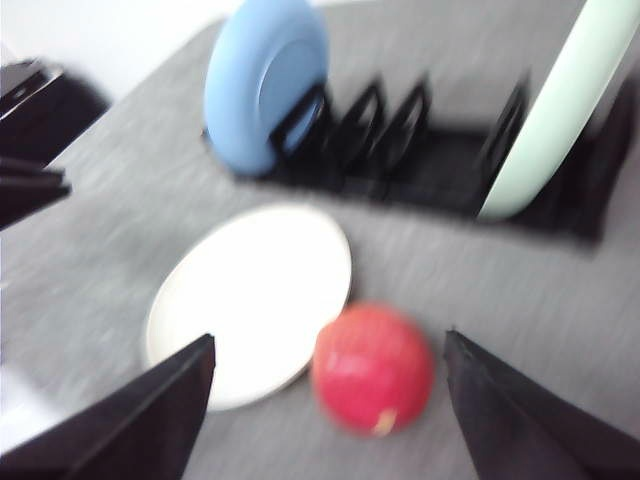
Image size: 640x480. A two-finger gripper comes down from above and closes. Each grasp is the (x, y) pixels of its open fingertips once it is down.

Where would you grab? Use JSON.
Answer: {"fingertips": [[316, 415], [427, 325]]}

